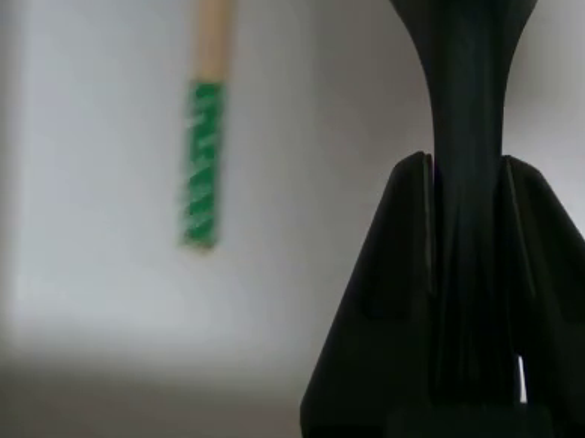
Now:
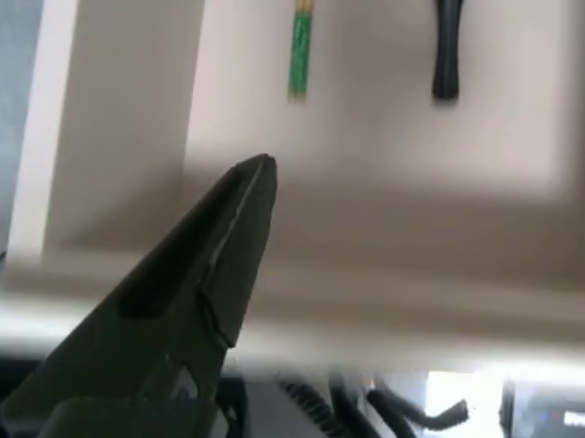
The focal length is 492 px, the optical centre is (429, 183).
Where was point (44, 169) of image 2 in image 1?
out of view
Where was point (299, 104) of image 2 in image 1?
[209, 253]
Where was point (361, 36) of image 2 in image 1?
[320, 129]
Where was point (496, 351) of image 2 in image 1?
out of view
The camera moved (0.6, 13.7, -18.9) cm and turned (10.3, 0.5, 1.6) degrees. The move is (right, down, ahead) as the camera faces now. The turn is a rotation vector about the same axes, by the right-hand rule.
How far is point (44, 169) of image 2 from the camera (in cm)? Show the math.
Match in image 1: out of view, so can't triangulate
Depth by eye ≈ 24.9 cm
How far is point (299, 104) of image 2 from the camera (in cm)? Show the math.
Match in image 1: (209, 253)
Lens distortion: small
Without the rotation = (209, 253) rotated by (-10.3, -0.5, -1.6) degrees = (197, 354)
Parallax in y = 354 − 104 = 250 px
Pixels from centre = 354 − 183 = 171 px
Depth = (focal length × move down − pixels from centre × move ahead) ÷ parallax = (492 × 13.7 − 171 × (-18.9)) ÷ 250 = (6740.4 − (-3231.9)) ÷ 250 = 9972.3 ÷ 250 = 39.9 cm
